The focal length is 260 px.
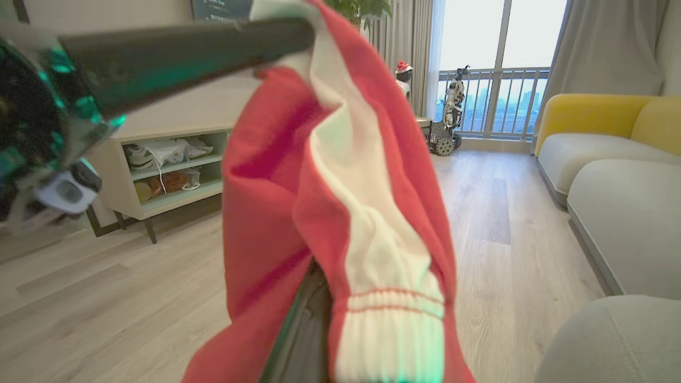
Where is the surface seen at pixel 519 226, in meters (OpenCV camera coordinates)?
(0.943, 0.182, 1.387)

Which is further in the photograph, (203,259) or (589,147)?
(589,147)

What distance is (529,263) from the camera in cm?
107.6

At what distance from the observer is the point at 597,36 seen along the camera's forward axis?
8.160 ft

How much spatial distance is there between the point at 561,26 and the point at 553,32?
0.12 metres

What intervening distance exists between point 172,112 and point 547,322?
2.06m

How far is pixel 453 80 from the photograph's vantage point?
3.07 m

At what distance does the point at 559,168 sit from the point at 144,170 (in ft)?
7.82

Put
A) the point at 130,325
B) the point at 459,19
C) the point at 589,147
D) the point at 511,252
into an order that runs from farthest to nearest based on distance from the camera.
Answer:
the point at 459,19 > the point at 589,147 > the point at 511,252 > the point at 130,325

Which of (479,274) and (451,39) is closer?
(479,274)

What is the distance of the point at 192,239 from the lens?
1.34 m

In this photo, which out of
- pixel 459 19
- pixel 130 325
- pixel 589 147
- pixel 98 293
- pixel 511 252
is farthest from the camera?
pixel 459 19

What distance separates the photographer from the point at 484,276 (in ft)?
3.29

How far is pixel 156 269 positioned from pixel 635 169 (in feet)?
6.62

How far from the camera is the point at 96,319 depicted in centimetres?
84.3

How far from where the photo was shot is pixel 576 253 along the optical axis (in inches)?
44.38

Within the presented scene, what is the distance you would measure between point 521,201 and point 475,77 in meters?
2.38

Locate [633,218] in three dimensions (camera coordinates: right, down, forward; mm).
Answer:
(910, 82, 792)

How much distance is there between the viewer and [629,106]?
1.96 m

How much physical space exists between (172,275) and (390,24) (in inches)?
139.92

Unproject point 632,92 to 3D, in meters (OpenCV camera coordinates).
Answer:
(2.727, -0.927, 2.360)

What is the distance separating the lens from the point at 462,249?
1.18 metres

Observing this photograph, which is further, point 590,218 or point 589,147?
point 589,147
